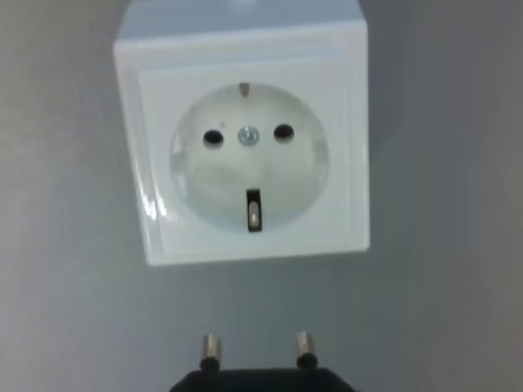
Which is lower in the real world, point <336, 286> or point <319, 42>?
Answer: Point <336, 286> is lower.
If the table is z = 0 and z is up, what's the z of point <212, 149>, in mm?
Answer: It's 34 mm up.
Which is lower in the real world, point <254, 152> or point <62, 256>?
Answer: It's point <62, 256>.
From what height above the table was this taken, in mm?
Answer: The camera is at 238 mm.
